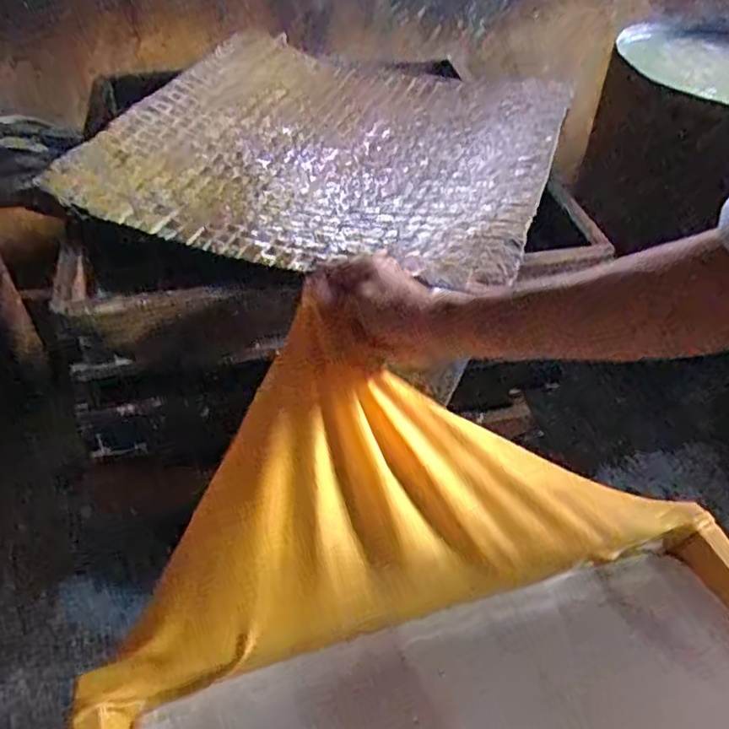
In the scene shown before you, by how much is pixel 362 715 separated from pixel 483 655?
0.12m

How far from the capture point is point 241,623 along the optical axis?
1.660ft

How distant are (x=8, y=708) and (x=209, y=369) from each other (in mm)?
837

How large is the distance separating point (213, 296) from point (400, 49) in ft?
4.68

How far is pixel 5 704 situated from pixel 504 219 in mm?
1115

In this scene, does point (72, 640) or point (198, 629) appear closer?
point (198, 629)

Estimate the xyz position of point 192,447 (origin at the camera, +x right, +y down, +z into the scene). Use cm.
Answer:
(-19.2, 9.3, 73.1)

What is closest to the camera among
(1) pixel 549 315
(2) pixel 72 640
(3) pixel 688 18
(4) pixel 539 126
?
(1) pixel 549 315

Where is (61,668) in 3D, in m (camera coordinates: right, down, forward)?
(-0.528, 0.529, 1.135)

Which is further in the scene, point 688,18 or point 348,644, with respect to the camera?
point 688,18

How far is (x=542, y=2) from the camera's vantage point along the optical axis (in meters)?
1.89

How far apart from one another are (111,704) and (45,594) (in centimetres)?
81.0

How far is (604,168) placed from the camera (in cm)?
173.5

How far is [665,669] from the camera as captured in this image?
0.55 m

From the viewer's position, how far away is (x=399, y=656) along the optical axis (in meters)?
0.56

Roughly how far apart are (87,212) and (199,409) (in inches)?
8.92

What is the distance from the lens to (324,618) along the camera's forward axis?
52.3 centimetres

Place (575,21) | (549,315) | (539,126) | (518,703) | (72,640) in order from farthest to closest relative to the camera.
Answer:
(575,21), (72,640), (539,126), (518,703), (549,315)

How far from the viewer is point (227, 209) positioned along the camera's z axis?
68.6 centimetres

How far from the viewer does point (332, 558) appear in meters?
0.52

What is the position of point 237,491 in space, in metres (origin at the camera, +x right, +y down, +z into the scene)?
(-0.103, 0.103, 0.528)

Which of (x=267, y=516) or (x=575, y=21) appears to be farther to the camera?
(x=575, y=21)

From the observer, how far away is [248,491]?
52.6cm
